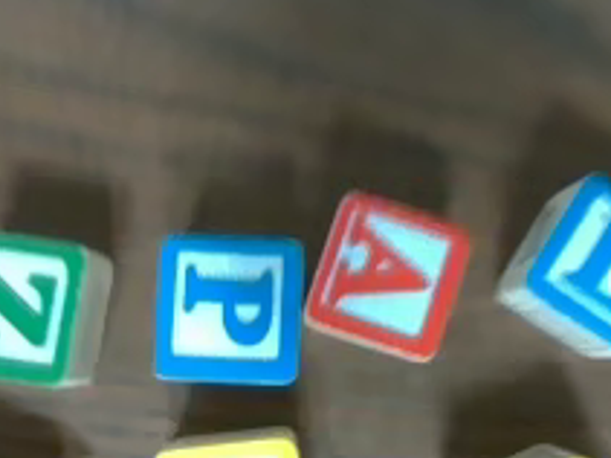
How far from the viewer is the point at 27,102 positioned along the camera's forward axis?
23.6cm

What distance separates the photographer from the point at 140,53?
238mm

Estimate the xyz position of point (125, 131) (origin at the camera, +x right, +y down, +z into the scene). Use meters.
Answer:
(-0.044, -0.024, 0.236)

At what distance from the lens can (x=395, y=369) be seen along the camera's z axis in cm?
22.9

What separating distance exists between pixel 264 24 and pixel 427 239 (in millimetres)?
75

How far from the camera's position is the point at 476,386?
229mm

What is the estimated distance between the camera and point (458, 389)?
0.23 meters

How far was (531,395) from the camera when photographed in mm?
229

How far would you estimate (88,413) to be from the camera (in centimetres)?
22.7

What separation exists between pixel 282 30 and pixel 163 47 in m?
0.03

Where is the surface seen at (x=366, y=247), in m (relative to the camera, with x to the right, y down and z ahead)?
(0.013, 0.004, 0.202)

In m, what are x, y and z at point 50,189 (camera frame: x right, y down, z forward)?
(-0.062, -0.010, 0.234)

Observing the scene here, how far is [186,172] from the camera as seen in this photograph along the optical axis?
0.23m

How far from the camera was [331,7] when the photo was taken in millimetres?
241

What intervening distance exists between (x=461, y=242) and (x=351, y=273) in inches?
0.98

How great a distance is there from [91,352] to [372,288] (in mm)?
67

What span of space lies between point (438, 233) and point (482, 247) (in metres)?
0.03
